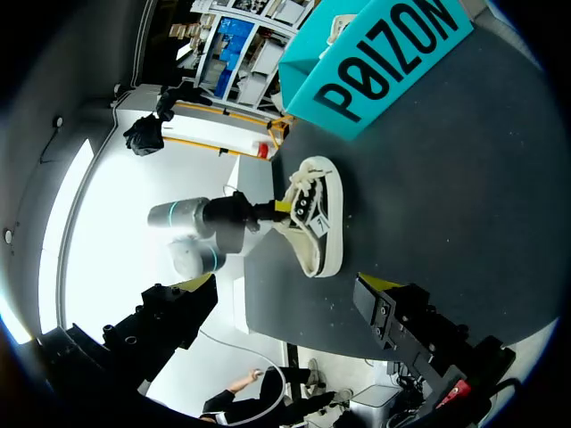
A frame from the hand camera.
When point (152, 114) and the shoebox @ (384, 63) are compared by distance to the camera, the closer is the shoebox @ (384, 63).
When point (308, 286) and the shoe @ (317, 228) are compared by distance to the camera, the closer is the shoe @ (317, 228).
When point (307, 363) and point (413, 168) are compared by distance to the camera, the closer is point (413, 168).
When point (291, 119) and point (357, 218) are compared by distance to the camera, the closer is point (357, 218).
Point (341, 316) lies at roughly 12 in from the camera.
